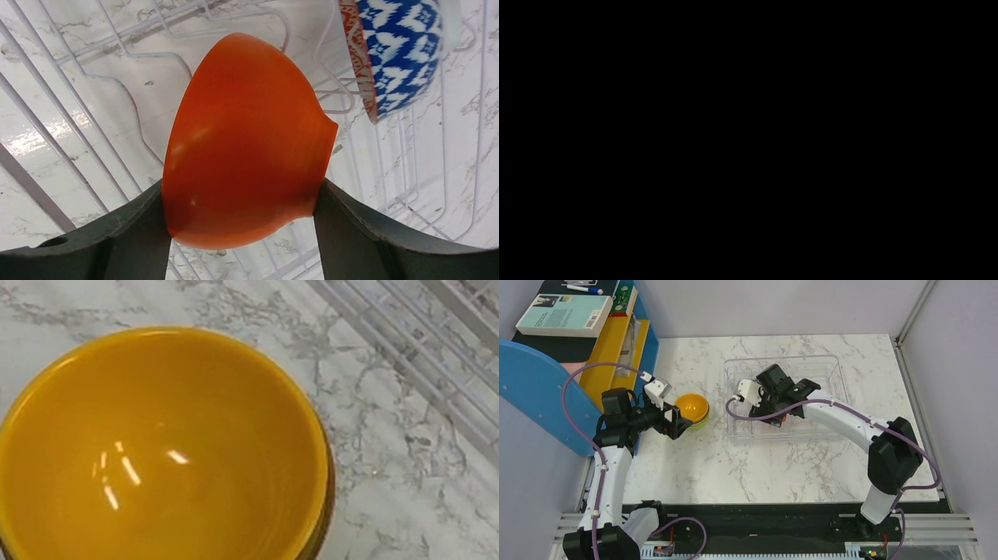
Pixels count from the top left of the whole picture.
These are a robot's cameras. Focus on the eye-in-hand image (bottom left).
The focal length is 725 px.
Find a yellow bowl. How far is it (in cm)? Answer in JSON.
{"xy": [161, 476], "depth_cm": 27.5}
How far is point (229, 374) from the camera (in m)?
0.268
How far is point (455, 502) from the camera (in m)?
0.354
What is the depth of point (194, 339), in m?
0.264
